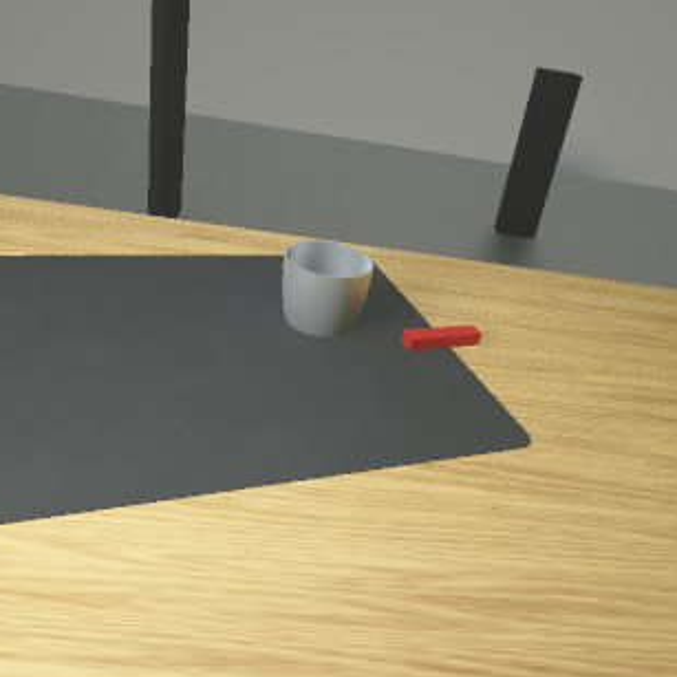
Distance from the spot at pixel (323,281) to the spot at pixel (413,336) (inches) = 4.4
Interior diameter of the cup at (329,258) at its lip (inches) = 3.4
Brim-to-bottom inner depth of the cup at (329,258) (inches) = 2.4
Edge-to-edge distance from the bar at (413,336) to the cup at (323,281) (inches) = 1.9
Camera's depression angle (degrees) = 30
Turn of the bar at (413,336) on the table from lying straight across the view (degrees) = 22
